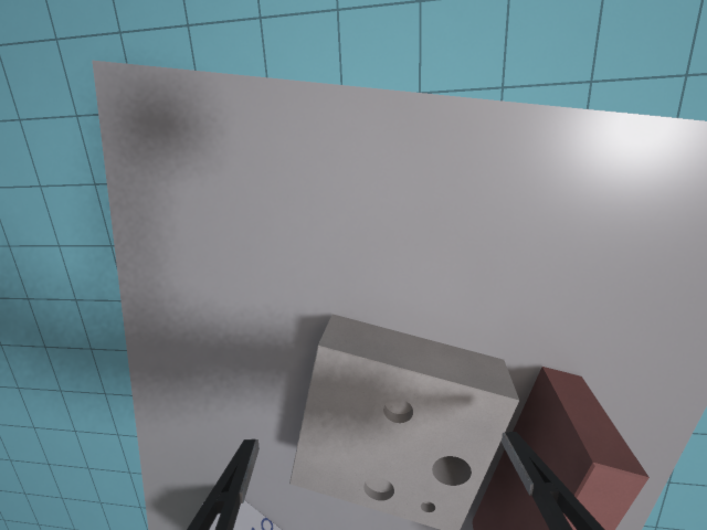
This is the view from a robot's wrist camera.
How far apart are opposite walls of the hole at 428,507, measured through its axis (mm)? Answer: about 8 millimeters
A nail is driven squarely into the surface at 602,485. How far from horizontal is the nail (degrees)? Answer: about 90 deg
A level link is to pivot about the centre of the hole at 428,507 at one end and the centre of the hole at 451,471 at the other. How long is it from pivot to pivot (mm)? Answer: about 27 millimeters
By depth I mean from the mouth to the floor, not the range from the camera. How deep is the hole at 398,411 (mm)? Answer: about 6 millimeters
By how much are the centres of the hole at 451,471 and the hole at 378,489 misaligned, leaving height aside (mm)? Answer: about 39 millimeters
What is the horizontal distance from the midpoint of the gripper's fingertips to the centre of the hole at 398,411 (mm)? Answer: about 13 millimeters
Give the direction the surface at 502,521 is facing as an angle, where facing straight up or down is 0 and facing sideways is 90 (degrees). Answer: about 90 deg
